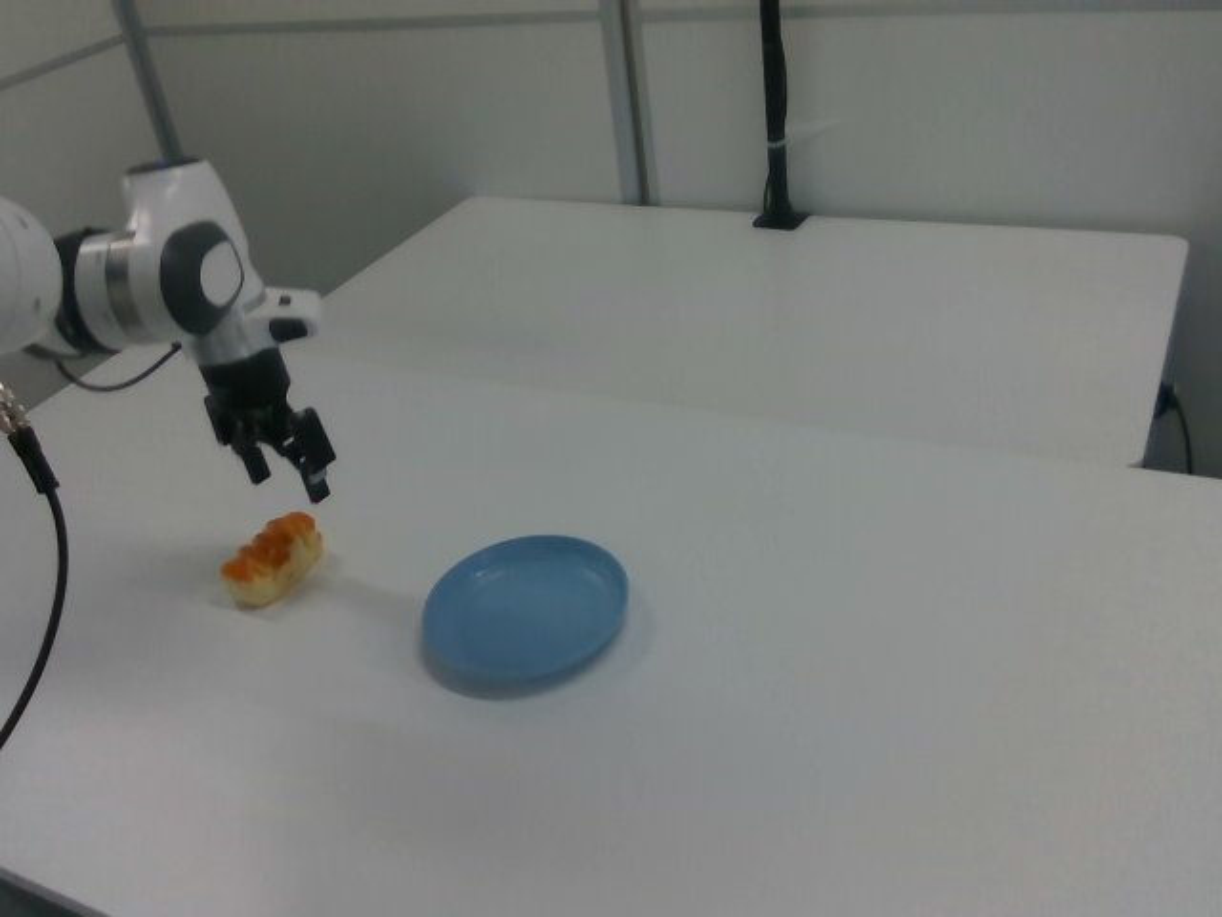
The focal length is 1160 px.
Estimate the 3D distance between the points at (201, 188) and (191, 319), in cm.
12.7
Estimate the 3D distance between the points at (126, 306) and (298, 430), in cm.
21.2
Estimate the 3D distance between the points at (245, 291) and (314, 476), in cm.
19.5
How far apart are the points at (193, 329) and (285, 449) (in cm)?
19.6
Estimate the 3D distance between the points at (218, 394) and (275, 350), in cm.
6.7
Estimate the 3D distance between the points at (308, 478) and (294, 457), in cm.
2.7
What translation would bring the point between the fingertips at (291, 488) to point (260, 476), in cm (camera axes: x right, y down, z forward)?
-3.7, -1.1, 2.0
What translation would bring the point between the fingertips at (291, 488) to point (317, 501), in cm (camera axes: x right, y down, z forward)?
3.6, 1.3, -3.3
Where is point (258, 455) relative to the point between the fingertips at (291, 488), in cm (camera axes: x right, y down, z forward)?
-3.7, -3.3, 1.2
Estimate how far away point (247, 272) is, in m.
1.054
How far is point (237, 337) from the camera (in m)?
1.054
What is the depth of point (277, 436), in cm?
112.6
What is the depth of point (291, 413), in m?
1.111
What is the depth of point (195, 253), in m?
0.943
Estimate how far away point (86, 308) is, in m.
0.934
